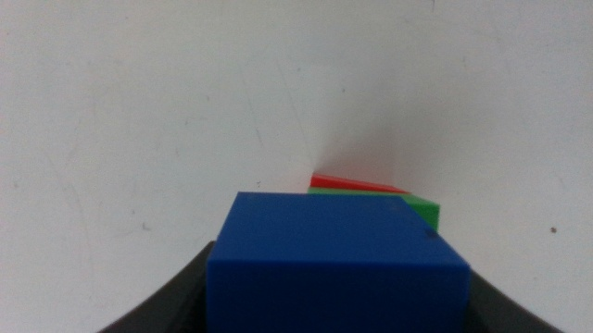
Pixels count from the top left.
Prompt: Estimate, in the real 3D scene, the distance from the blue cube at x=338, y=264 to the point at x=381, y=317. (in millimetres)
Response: About 15 mm

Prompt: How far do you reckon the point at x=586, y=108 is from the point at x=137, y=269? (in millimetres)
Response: About 281 mm

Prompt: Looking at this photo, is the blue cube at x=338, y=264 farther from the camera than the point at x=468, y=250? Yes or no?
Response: No

